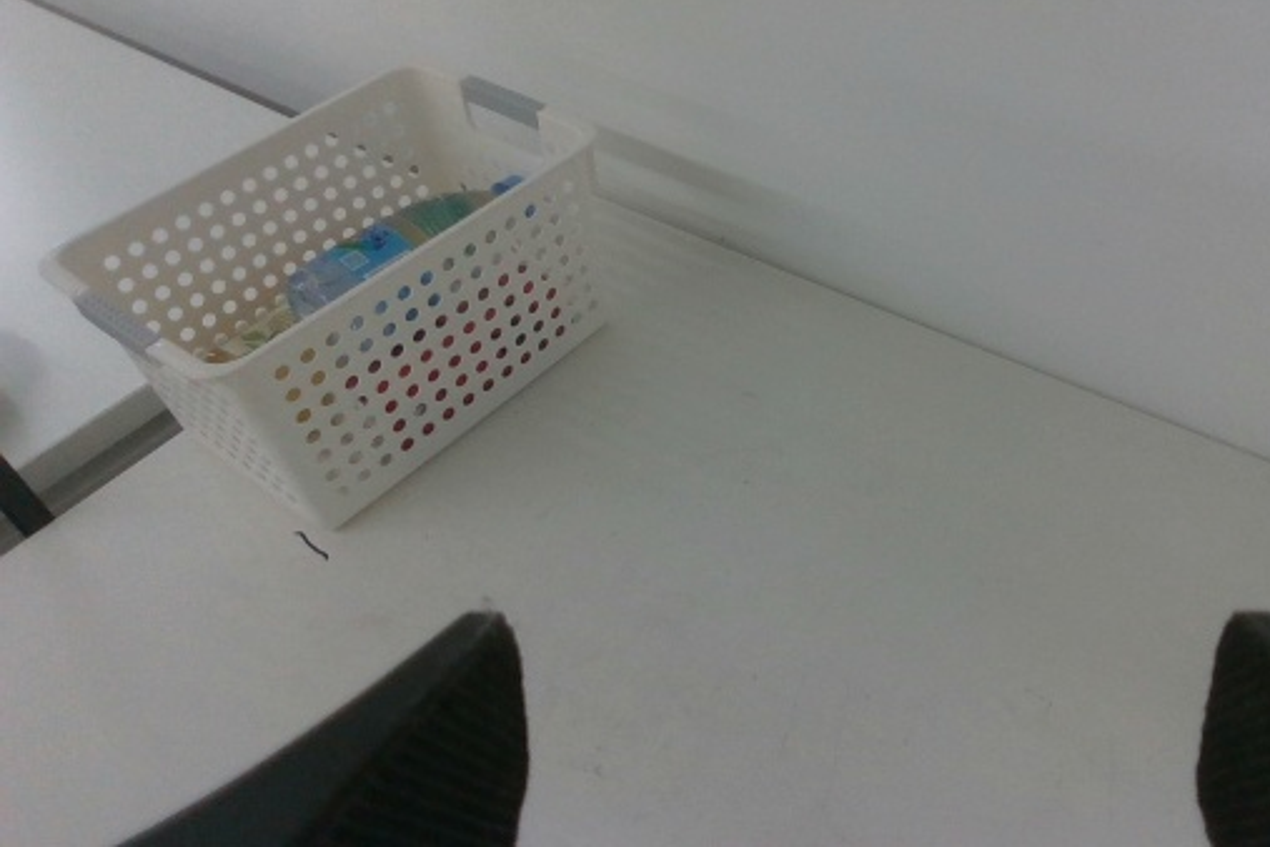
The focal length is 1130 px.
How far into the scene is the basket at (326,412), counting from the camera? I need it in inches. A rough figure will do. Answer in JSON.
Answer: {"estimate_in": 23}
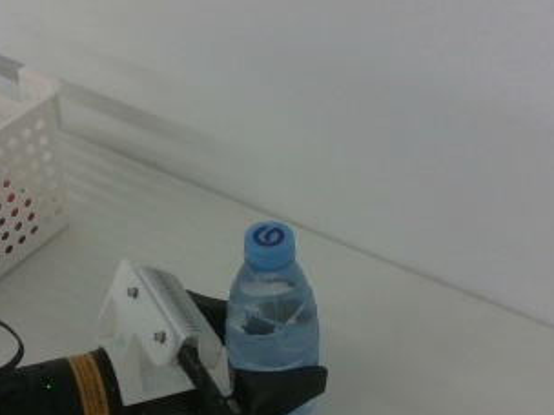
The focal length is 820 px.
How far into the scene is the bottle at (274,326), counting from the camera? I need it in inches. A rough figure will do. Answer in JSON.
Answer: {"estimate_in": 20}
